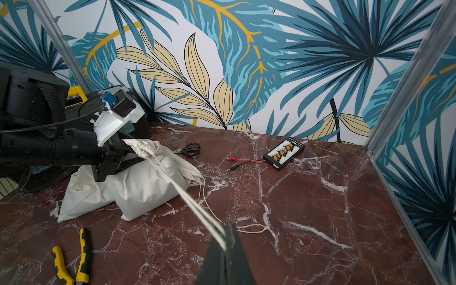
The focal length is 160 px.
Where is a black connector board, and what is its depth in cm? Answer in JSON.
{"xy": [284, 152], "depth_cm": 54.6}
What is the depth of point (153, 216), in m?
0.43
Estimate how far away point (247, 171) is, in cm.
52.1
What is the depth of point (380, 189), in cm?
44.2
